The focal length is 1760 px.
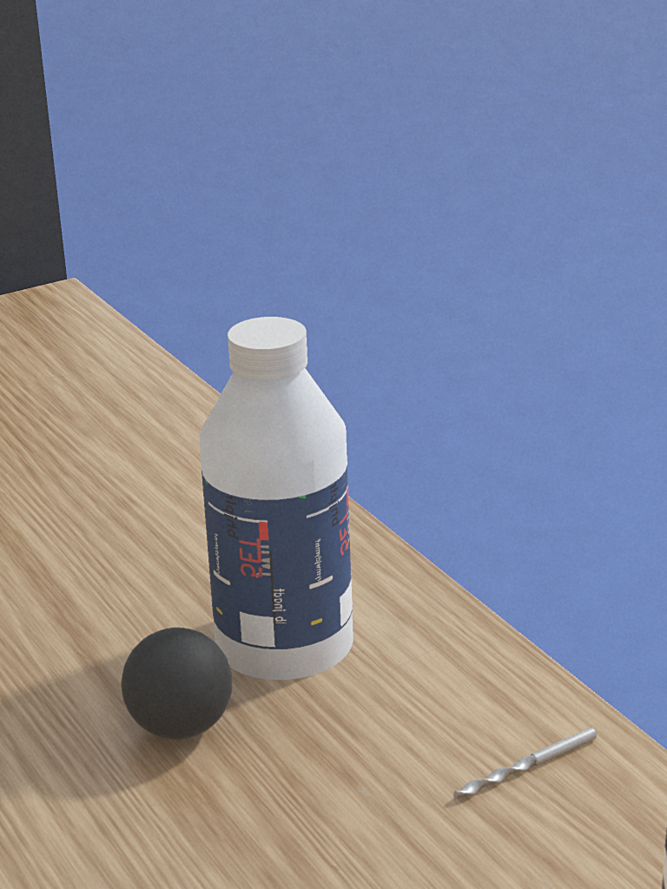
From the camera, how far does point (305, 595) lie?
0.70 m

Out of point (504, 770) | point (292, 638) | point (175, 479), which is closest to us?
point (504, 770)

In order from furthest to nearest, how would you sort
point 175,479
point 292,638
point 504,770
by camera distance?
point 175,479 > point 292,638 > point 504,770

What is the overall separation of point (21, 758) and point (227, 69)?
357.3 centimetres

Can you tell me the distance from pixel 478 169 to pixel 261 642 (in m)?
2.80

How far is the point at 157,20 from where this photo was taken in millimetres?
4532

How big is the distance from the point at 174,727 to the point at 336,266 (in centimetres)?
238.4

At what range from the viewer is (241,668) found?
0.72 m

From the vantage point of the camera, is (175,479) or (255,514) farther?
(175,479)

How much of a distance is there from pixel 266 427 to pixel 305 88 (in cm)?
337.8

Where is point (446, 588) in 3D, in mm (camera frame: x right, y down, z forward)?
(50, 63, 771)

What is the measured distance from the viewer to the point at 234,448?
672 millimetres

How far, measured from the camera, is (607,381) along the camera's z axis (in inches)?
101.47

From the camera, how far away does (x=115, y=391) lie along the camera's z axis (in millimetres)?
957

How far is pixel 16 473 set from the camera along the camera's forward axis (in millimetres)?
877

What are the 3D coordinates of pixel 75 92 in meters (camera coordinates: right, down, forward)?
(-0.585, -0.798, 3.983)

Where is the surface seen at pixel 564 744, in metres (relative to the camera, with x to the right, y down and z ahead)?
(0.087, 0.113, 0.664)

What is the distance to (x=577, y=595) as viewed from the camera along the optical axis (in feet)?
6.80

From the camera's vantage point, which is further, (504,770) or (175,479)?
(175,479)

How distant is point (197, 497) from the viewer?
84.9 cm

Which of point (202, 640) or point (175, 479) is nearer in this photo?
point (202, 640)

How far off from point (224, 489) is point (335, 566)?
5.8 centimetres

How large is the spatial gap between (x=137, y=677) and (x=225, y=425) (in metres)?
0.10
